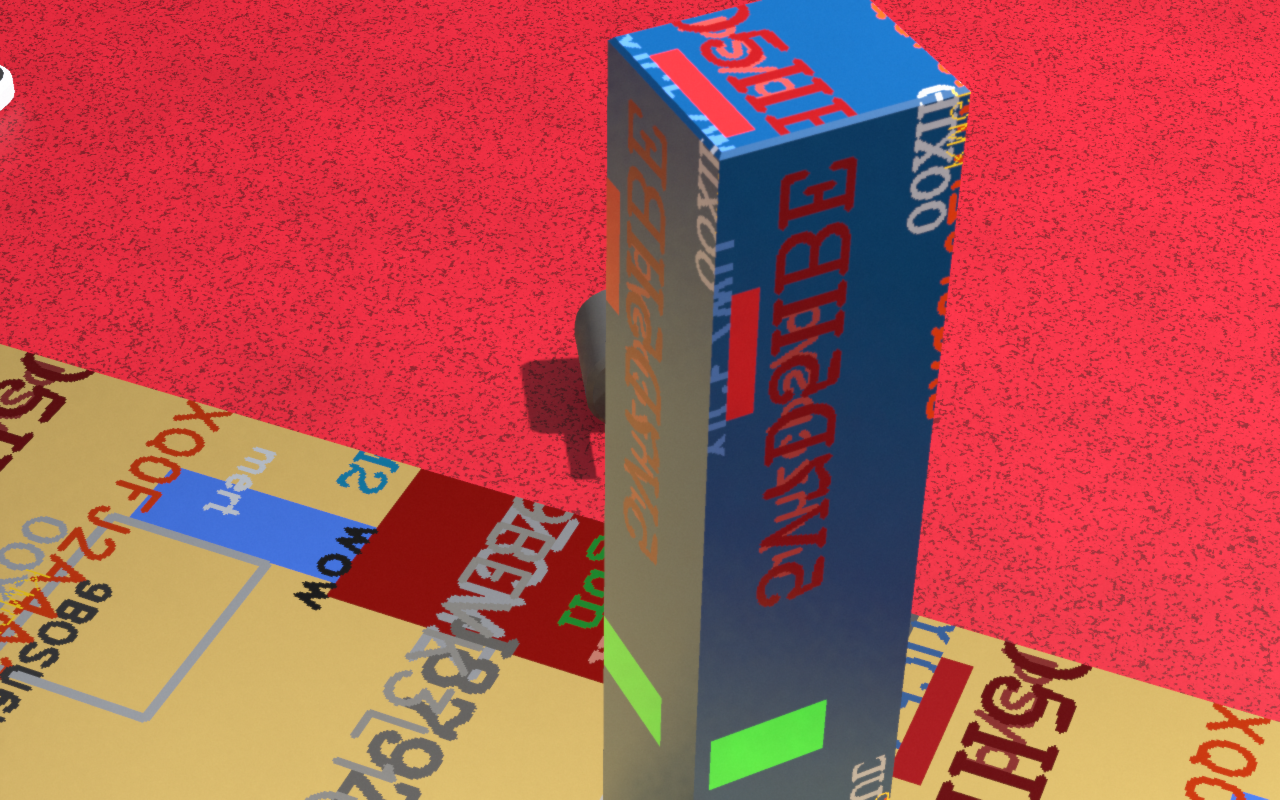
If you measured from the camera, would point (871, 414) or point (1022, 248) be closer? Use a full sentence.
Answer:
Of the two, point (871, 414) and point (1022, 248), the one nearest the camera is point (871, 414).
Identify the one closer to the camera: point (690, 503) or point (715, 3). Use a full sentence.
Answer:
Measured from the camera, the closer of point (690, 503) and point (715, 3) is point (690, 503).
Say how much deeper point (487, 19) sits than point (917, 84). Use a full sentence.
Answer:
Point (487, 19) is more remote from the camera than point (917, 84) by 40.5 centimeters.
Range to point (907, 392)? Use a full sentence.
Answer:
Point (907, 392) lies at roughly 40.3 centimeters from the camera.
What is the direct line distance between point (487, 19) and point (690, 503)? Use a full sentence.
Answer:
Going straight from point (487, 19) to point (690, 503) covers 40.0 centimeters.
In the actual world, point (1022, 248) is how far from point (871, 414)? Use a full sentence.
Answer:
The distance of point (1022, 248) from point (871, 414) is about 29.5 centimeters.
